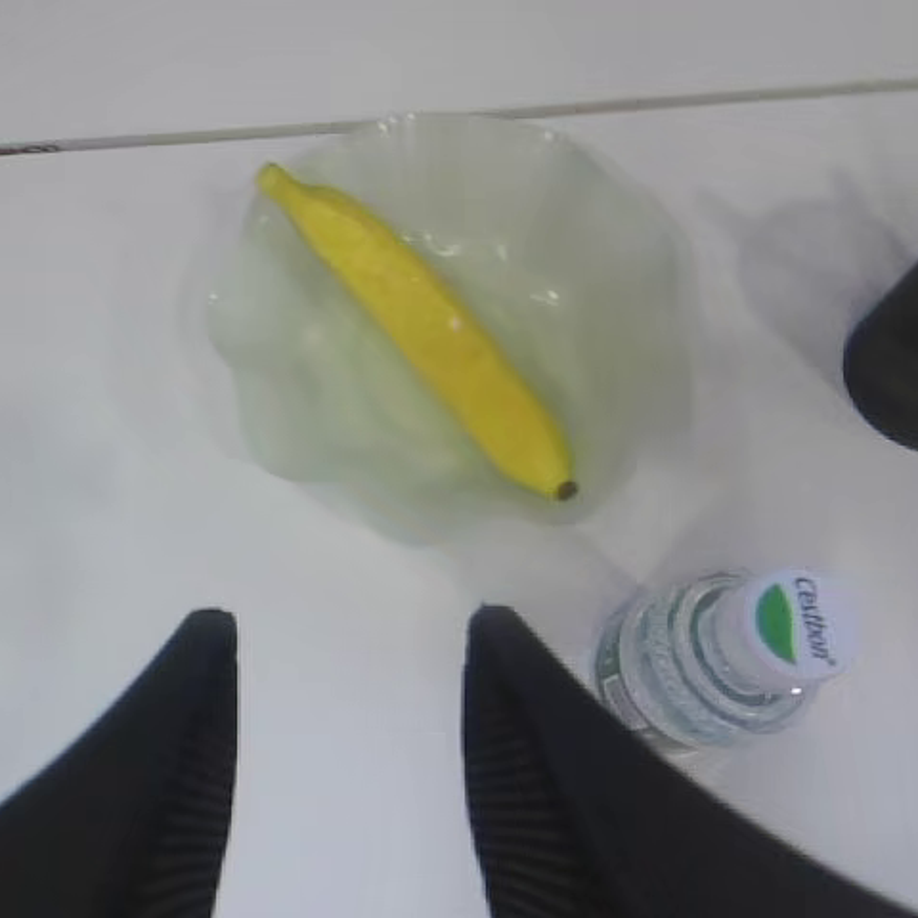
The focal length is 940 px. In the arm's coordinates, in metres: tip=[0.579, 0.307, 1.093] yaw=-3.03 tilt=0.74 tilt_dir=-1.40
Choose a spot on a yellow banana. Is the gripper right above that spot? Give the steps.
Yellow banana: at (427, 335)
Spot straight below the gripper: (376, 763)
Gap right in the image ~ 0.027 m
Gap up in the image ~ 0.188 m
Image right, in the arm's axes = (cos(yaw), sin(yaw)) = (cos(-3.03), sin(-3.03)) = (-0.994, -0.111)
Image up, in the arm's axes = (-sin(yaw), cos(yaw)) = (0.111, -0.994)
Move = gap right * image right + gap up * image up = 0.027 * (-0.994, -0.111) + 0.188 * (0.111, -0.994) = (-0.006, -0.190) m
New position = tip + move = (0.579, 0.307) + (-0.006, -0.190) = (0.573, 0.117) m
Distance to move = sqrt((-0.006)**2 + (-0.190)**2) = 0.190 m
Lined up (within 0.02 m)? 0.190 >= 0.02, so no
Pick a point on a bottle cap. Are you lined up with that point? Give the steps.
Bottle cap: at (775, 633)
Spot straight below the gripper: (376, 763)
Gap right in the image ~ 0.110 m
Gap up in the image ~ 0.028 m
Image right, in the arm's axes = (cos(yaw), sin(yaw)) = (cos(-3.03), sin(-3.03)) = (-0.994, -0.111)
Image up, in the arm's axes = (-sin(yaw), cos(yaw)) = (0.111, -0.994)
Move = gap right * image right + gap up * image up = 0.110 * (-0.994, -0.111) + 0.028 * (0.111, -0.994) = (-0.106, -0.040) m
New position = tip + move = (0.579, 0.307) + (-0.106, -0.040) = (0.473, 0.267) m
Distance to move = sqrt((-0.106)**2 + (-0.040)**2) = 0.113 m
Lined up (within 0.02 m)? 0.113 >= 0.02, so no
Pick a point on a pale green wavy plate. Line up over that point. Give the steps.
Pale green wavy plate: at (618, 268)
Spot straight below the gripper: (376, 763)
Gap right in the image ~ 0.118 m
Gap up in the image ~ 0.222 m
Image right, in the arm's axes = (cos(yaw), sin(yaw)) = (cos(-3.03), sin(-3.03)) = (-0.994, -0.111)
Image up, in the arm's axes = (-sin(yaw), cos(yaw)) = (0.111, -0.994)
Move = gap right * image right + gap up * image up = 0.118 * (-0.994, -0.111) + 0.222 * (0.111, -0.994) = (-0.093, -0.234) m
New position = tip + move = (0.579, 0.307) + (-0.093, -0.234) = (0.486, 0.073) m
Distance to move = sqrt((-0.093)**2 + (-0.234)**2) = 0.252 m
Lined up to begin with (within 0.02 m)? 0.252 >= 0.02, so no
